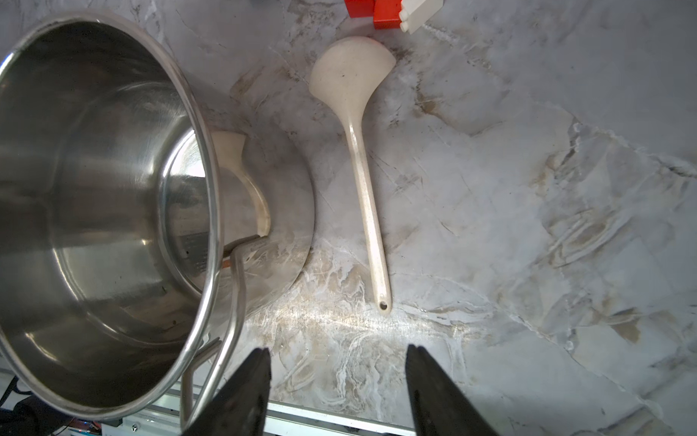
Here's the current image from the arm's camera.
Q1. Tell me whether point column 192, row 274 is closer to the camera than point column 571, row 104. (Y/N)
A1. N

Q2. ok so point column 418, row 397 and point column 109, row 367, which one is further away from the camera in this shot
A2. The farther one is point column 109, row 367.

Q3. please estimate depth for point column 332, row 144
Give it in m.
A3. Around 0.294 meters.

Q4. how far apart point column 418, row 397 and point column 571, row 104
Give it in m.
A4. I'd say 0.277 meters.

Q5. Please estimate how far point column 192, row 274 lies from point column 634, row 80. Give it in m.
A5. It's about 0.496 meters.

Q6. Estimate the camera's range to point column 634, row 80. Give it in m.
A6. 0.224 meters.

